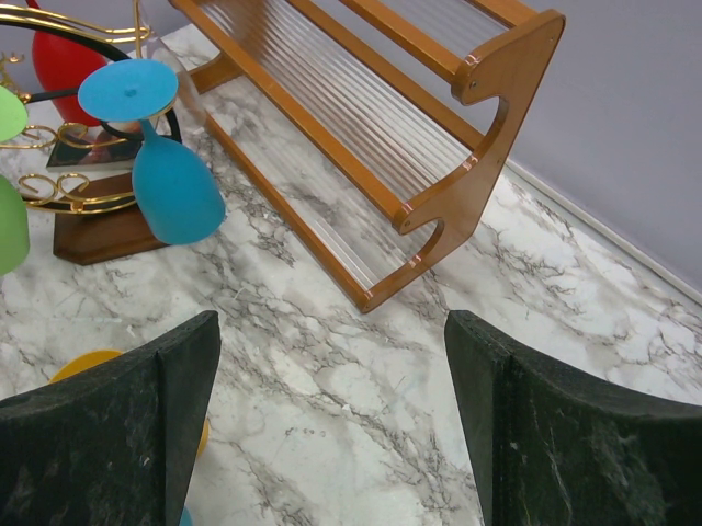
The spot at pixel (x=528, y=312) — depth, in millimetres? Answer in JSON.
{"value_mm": 527}
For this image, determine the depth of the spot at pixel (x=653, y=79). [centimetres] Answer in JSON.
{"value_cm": 44.9}
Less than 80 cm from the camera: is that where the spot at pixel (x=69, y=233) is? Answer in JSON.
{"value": true}
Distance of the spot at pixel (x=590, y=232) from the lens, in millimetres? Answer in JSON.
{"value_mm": 585}
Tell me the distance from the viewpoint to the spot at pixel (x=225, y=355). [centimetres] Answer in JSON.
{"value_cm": 50.0}
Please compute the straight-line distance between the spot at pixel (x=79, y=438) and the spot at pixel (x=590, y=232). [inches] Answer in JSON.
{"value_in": 25.1}
